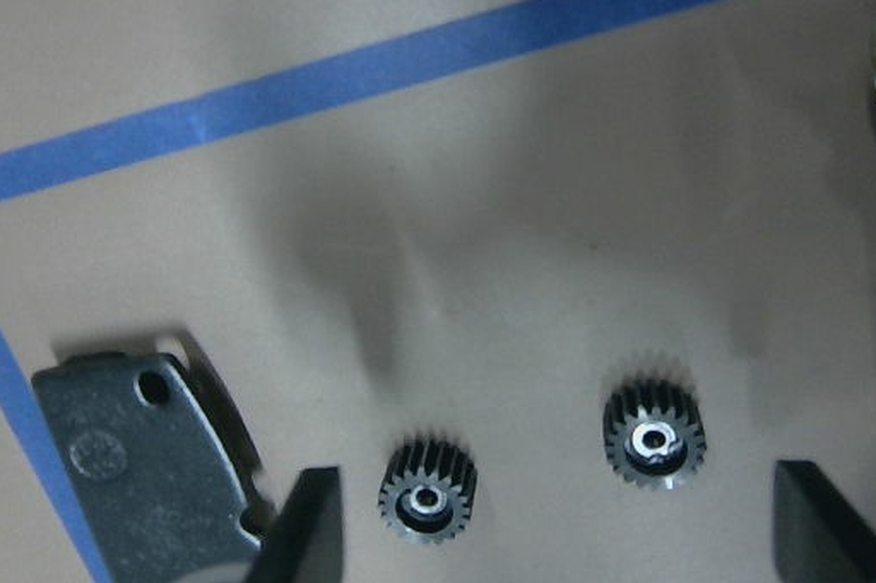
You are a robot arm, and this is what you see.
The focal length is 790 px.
What gripper opening do I need for the small black toothed bearing gear near x=428, y=488 in cm?
Answer:
Approximately 2.1 cm.
